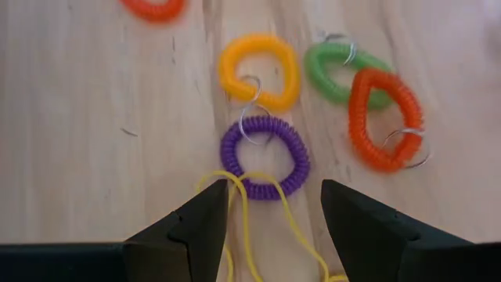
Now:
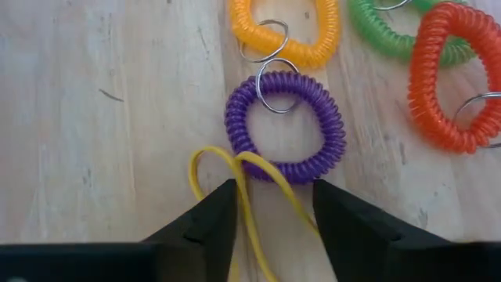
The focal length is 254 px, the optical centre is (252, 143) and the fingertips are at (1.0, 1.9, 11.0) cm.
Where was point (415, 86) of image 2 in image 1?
[352, 124]
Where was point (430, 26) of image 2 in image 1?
[359, 83]
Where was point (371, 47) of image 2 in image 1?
[323, 96]
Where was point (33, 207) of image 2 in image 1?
[64, 216]
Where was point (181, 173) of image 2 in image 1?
[184, 191]
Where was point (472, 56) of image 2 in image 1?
[392, 103]
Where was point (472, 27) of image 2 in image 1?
[387, 84]
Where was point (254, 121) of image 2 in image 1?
[241, 151]
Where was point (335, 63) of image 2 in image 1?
[297, 107]
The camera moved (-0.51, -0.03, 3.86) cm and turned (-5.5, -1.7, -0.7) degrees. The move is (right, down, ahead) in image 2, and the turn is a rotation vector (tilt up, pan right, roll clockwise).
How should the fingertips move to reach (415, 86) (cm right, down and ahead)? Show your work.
In image 1: (352, 124)
Lens distortion: small
Without the rotation = (352, 124) rotated by (5.5, 1.7, 0.7) degrees = (362, 100)
Parallax in x = 362 - 415 = -53 px
Pixels from centre = 362 - 252 = 110 px
Depth = (focal length * move right - pixels from centre * move ahead) / parallax = (254 * (-0.51) - 110 * 3.86) / (-53) = (-129.54 - 424.6) / (-53) = -554.14 / (-53) = 10.5 cm
Right of the camera = (x - centre x) * depth / focal length = (415 - 252) * 10.5 / 254 = 6.7 cm
Down from the camera = (y - centre y) * depth / focal length = (86 - 143) * 10.5 / 254 = -2.4 cm
Offset = (right, down, depth) - fingertips = (6.7, -2.4, 10.5) - (1.0, 1.9, 11.0) = (5.7, -4.3, -0.5) cm
Between the fingers? no
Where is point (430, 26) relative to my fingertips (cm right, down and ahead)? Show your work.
In image 1: (359, 83)
Lens distortion: small
Without the rotation = (359, 83) rotated by (5.5, 1.7, 0.7) degrees = (372, 57)
Parallax in x = 372 - 430 = -58 px
Pixels from centre = 372 - 252 = 120 px
Depth = (focal length * move right - pixels from centre * move ahead) / parallax = (254 * (-0.51) - 120 * 3.86) / (-58) = (-129.54 - 463.2) / (-58) = -592.74 / (-58) = 10.2 cm
Right of the camera = (x - centre x) * depth / focal length = (430 - 252) * 10.2 / 254 = 7.1 cm
Down from the camera = (y - centre y) * depth / focal length = (26 - 143) * 10.2 / 254 = -4.7 cm
Offset = (right, down, depth) - fingertips = (7.1, -4.7, 10.2) - (1.0, 1.9, 11.0) = (6.1, -6.6, -0.8) cm
Between the fingers? no
